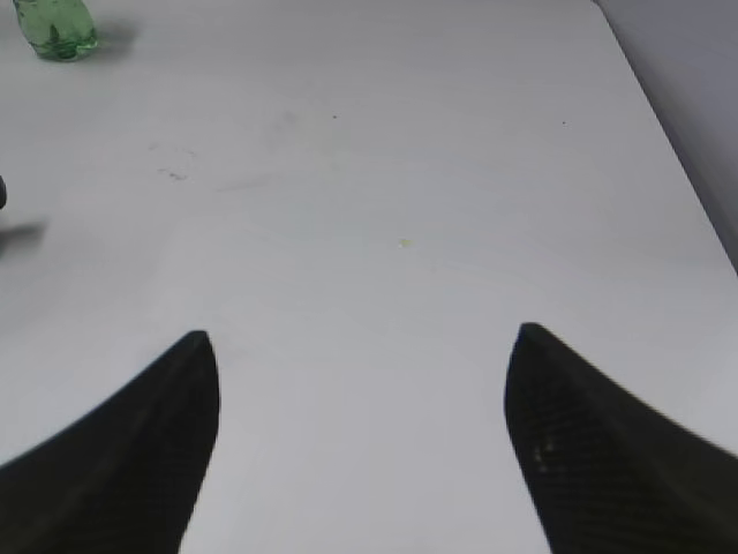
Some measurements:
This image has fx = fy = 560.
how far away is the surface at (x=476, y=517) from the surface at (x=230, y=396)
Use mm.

149 mm

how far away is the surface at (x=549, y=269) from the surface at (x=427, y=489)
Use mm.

173 mm

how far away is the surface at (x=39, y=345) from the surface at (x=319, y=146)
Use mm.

242 mm

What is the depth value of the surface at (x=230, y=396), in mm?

326 mm

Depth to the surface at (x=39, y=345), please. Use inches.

13 in

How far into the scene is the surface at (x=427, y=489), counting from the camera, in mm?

300 mm

